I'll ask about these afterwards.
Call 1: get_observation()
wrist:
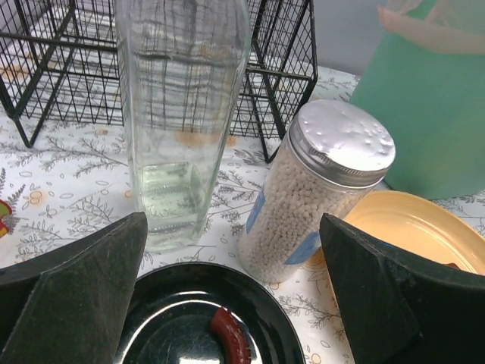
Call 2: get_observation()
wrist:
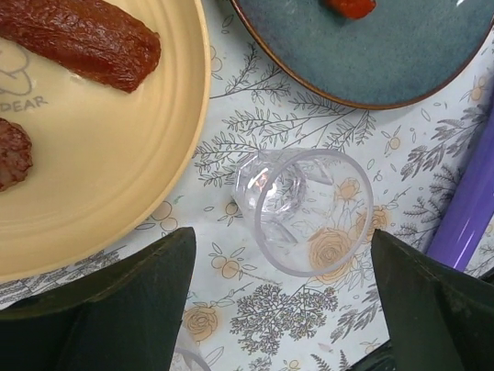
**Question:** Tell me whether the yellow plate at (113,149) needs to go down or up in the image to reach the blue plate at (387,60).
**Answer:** up

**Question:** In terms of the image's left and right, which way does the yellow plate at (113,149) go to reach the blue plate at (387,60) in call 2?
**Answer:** right

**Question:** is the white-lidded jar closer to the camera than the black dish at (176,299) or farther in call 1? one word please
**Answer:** closer

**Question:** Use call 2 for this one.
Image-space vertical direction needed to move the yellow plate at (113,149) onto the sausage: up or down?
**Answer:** up

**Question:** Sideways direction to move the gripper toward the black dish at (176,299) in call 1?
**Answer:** left

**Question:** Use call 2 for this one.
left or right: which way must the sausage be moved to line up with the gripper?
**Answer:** right

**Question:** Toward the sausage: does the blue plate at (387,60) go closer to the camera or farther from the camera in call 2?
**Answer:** closer

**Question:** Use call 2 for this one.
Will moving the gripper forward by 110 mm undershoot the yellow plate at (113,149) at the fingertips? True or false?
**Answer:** false

